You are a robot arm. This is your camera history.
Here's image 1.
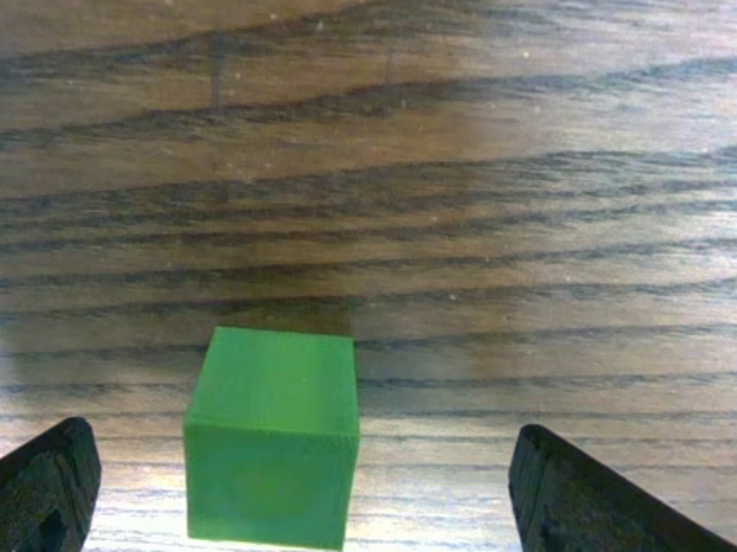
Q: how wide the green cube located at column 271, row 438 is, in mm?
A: 26 millimeters
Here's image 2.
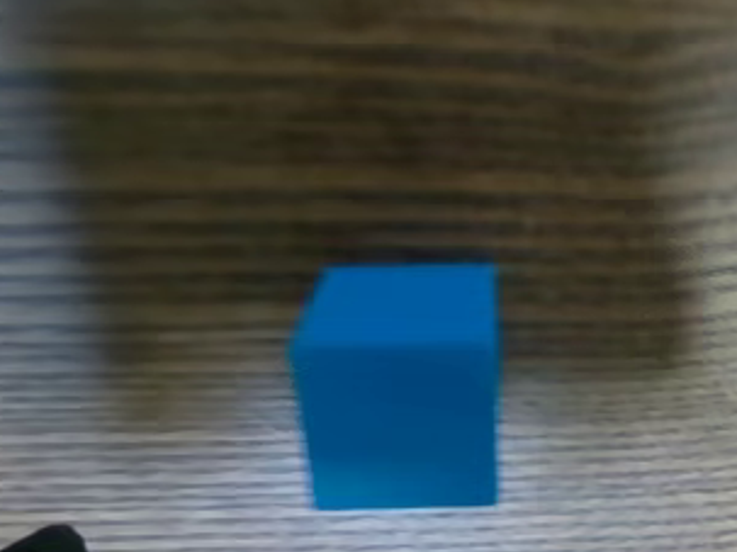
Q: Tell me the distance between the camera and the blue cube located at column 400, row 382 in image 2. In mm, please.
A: 99 millimeters
